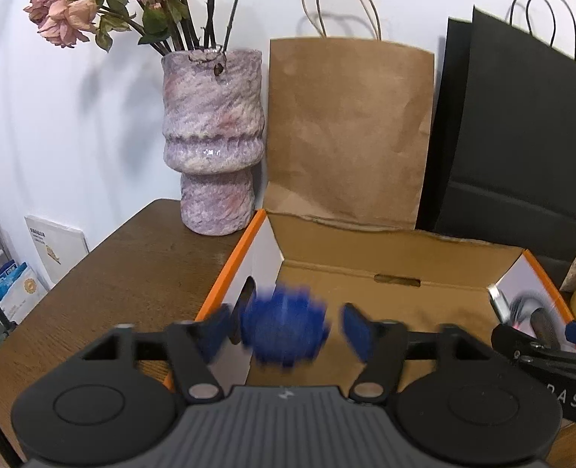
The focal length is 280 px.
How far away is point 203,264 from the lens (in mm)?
325

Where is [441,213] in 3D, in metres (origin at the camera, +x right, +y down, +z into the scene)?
(0.170, -0.023, 0.279)

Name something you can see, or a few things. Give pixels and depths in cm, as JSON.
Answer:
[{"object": "blue ribbed bottle cap", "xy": [285, 327], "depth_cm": 13.4}, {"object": "brown paper bag", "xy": [346, 138], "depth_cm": 31.2}]

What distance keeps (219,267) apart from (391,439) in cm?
29.9

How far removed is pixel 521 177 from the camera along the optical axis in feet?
0.76

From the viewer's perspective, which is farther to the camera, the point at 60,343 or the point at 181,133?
the point at 181,133

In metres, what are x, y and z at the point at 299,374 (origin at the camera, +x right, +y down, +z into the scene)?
(0.009, 0.115, 0.211)

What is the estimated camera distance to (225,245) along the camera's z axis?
1.185 feet

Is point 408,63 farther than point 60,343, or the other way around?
point 408,63

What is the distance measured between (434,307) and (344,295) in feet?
0.34

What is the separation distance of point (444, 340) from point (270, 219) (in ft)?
0.78

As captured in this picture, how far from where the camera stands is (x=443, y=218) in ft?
0.92

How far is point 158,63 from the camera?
37.3 centimetres

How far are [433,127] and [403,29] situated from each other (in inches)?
5.56

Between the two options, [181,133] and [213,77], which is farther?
[181,133]

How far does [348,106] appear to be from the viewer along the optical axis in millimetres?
297

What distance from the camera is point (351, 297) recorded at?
0.941 feet

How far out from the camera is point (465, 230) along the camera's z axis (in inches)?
11.02
